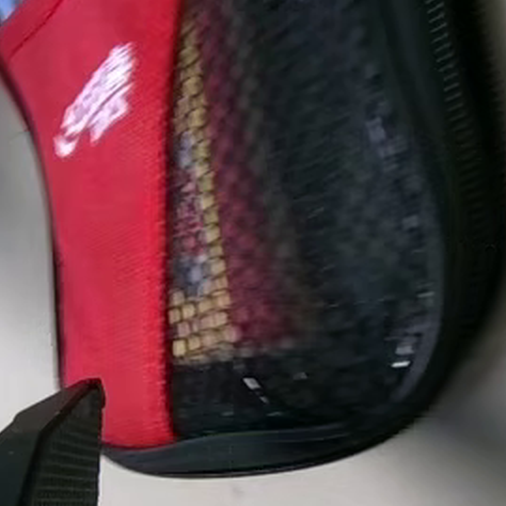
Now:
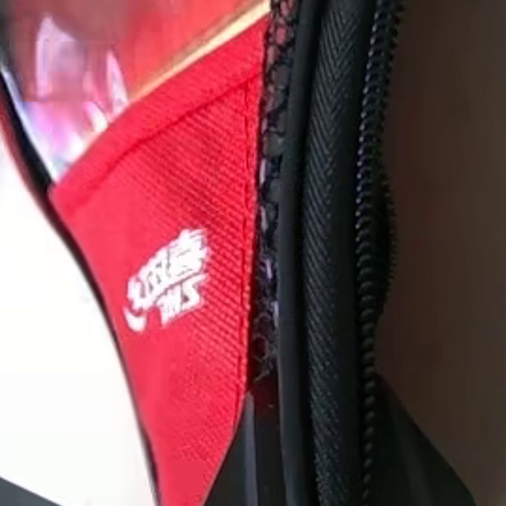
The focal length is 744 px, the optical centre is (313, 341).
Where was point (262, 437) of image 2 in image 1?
on the gripper
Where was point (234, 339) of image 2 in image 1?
moved
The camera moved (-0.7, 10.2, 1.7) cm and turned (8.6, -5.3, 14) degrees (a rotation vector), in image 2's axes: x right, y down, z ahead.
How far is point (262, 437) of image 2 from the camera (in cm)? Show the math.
In image 1: it moves with the camera, so can't triangulate
Depth by eye ≈ 10.0 cm
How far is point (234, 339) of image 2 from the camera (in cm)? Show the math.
In image 1: it moved, so can't triangulate
Depth by eye ≈ 11.7 cm
